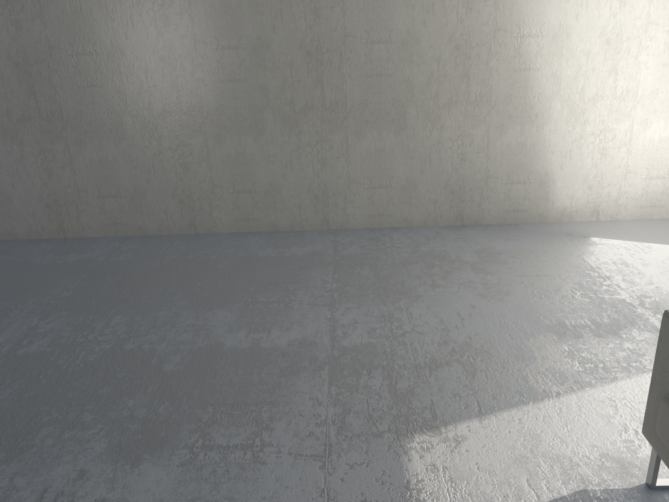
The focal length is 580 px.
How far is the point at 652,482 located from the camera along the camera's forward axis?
181 cm

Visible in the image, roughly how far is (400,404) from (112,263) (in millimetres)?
2413

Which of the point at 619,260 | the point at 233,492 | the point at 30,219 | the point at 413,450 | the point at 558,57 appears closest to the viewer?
the point at 233,492

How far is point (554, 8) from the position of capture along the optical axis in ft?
12.5

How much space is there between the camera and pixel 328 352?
268cm

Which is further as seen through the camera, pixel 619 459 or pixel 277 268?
pixel 277 268

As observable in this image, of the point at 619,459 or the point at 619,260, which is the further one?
the point at 619,260

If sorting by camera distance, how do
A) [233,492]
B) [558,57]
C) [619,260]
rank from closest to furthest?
[233,492], [619,260], [558,57]

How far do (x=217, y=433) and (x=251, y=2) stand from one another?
2.84m

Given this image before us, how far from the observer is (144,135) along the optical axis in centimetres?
412

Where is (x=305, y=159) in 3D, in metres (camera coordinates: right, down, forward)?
(-0.21, -0.66, 4.17)

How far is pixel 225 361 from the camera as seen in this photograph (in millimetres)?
2641

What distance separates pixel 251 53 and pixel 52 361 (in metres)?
2.34

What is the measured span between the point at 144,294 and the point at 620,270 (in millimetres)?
2801

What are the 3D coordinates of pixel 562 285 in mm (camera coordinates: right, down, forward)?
(1285, 194, 3269)

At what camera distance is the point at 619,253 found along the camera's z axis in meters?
3.68

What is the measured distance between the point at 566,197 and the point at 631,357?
6.38 feet

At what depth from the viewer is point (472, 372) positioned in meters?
2.48

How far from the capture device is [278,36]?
12.7ft

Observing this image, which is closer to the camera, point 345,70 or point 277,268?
point 277,268

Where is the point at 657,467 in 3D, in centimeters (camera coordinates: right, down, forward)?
(100, 67, 179)

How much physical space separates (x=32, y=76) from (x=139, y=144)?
83 centimetres

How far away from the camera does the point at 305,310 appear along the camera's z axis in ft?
10.2
